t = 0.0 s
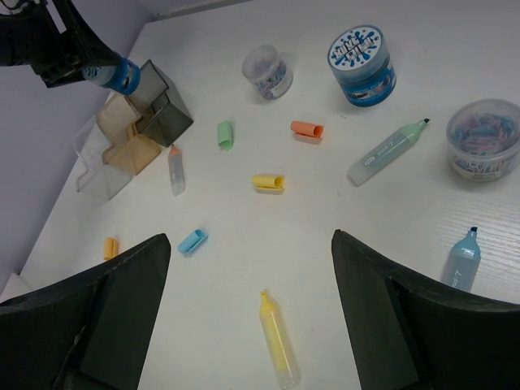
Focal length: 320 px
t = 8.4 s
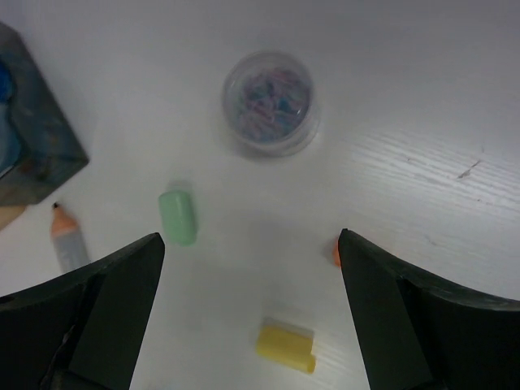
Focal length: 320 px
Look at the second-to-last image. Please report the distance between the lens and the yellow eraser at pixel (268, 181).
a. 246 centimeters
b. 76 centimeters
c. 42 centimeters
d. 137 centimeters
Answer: c
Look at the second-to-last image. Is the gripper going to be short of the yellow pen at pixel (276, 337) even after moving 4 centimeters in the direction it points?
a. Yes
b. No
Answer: b
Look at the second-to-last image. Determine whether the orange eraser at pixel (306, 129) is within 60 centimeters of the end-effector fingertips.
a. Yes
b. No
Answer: a
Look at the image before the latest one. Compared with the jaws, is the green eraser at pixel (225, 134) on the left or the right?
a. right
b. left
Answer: b
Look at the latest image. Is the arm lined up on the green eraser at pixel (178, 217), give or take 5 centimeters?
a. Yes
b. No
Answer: b
